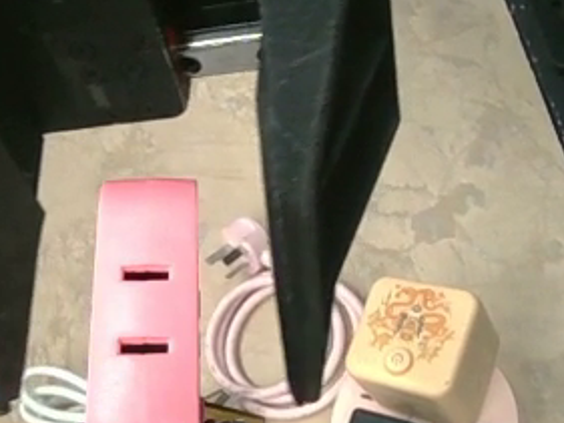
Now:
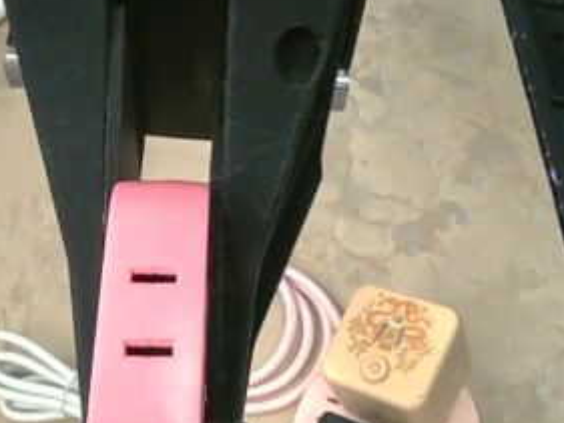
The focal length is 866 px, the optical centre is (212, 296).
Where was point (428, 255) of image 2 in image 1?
[450, 240]
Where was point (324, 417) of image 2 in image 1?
[354, 414]
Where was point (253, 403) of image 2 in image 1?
[293, 408]
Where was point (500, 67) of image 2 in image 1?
[502, 42]
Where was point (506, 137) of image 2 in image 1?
[516, 111]
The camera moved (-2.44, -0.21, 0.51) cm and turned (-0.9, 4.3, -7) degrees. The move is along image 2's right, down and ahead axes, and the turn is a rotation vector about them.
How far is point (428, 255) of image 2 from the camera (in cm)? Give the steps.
In image 1: (450, 240)
Lens distortion: small
With the camera's turn undone = (450, 240) rotated by (0.9, -4.3, 7) degrees = (387, 252)
Parallax in x = 387 - 428 = -41 px
Pixels from centre = 387 - 212 = 175 px
Depth = (focal length * move right - pixels from centre * move ahead) / parallax = (866 * (-2.44) - 175 * 0.51) / (-41) = (-2113.04 - 89.25) / (-41) = -2202.29 / (-41) = 53.7 cm
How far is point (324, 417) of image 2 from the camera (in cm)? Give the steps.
In image 1: (354, 414)
Lens distortion: small
With the camera's turn undone = (354, 414) rotated by (0.9, -4.3, 7) degrees = (273, 412)
Parallax in x = 273 - 324 = -51 px
Pixels from centre = 273 - 212 = 61 px
Depth = (focal length * move right - pixels from centre * move ahead) / parallax = (866 * (-2.44) - 61 * 0.51) / (-51) = (-2113.04 - 31.11) / (-51) = -2144.15 / (-51) = 42.0 cm
